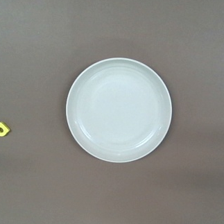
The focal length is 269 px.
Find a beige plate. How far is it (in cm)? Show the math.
Location: (118, 110)
Edges: (66, 110), (172, 110)
Size in the image = 172 - 66 = 106 px
Actual size ≈ 19.9 cm
Distance from the camera = focal length · actual size / size in the image = 269 · 19.9 / 106 = 50.5 cm
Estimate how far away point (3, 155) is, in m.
0.553
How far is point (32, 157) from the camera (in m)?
0.555
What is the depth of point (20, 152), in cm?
55.2
